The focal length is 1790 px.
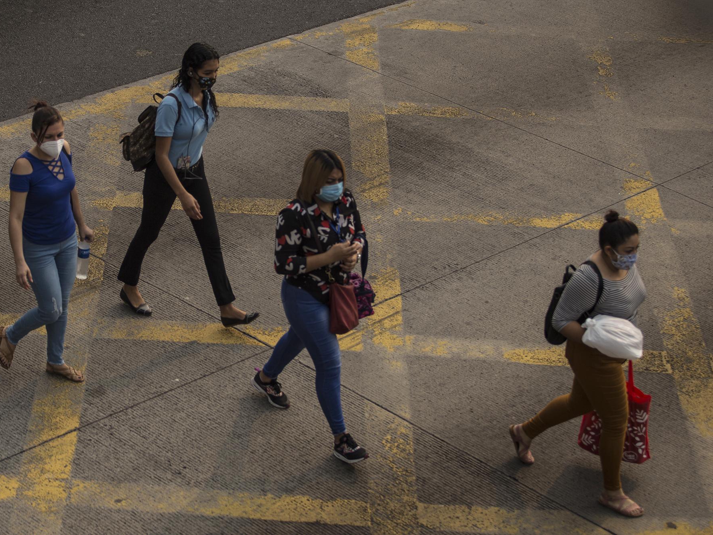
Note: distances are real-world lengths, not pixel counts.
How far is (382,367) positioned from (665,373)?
1.94 m

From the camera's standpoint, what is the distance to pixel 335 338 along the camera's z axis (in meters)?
9.70

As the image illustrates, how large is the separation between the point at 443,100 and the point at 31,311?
919 cm

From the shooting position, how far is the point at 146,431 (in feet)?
35.0

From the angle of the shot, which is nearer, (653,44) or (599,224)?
(599,224)

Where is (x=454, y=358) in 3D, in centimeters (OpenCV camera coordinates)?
(67, 62, 1225)

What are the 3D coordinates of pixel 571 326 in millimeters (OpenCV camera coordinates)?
(1111, 307, 9245)

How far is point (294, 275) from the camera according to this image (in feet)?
30.5

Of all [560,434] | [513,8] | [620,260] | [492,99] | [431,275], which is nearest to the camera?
[620,260]

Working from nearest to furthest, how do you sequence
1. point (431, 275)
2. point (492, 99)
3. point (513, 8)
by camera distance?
point (431, 275)
point (492, 99)
point (513, 8)

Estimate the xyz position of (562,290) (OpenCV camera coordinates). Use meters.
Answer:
(1.09, 0.12, 9.45)

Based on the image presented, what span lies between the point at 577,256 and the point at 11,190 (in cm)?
601

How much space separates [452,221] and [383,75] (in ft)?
16.6

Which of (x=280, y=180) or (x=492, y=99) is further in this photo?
(x=492, y=99)

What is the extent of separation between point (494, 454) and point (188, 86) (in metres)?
2.95

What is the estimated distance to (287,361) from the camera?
1069 cm

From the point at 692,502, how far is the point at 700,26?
47.8 ft

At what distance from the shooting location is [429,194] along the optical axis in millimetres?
15932

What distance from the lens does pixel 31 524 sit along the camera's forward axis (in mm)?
9362

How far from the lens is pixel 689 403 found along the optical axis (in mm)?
11686

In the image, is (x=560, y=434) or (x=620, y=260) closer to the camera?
(x=620, y=260)

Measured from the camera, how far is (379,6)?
77.4 ft

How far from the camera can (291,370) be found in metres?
11.8
